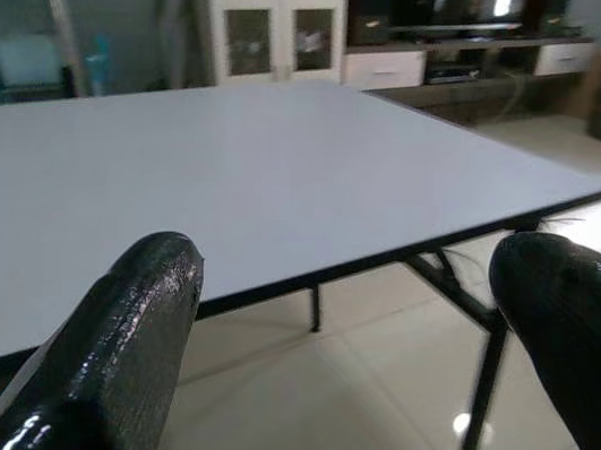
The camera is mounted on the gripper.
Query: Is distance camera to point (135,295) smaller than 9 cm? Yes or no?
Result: Yes
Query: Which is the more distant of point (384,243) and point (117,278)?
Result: Point (384,243)
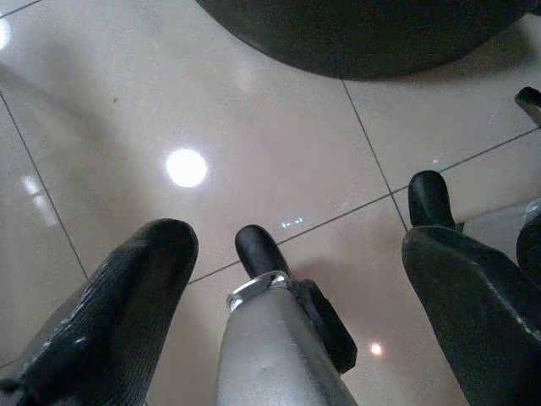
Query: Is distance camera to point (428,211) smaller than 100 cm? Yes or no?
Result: Yes
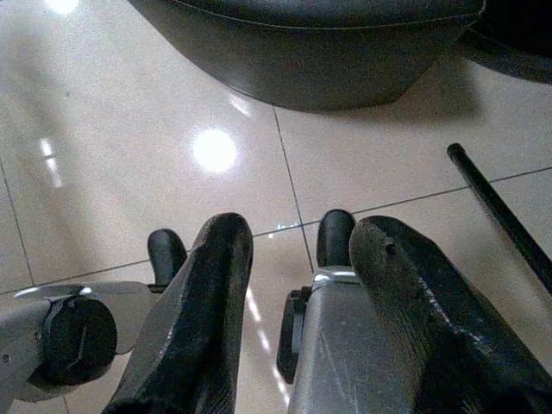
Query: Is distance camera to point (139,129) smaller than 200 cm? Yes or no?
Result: Yes
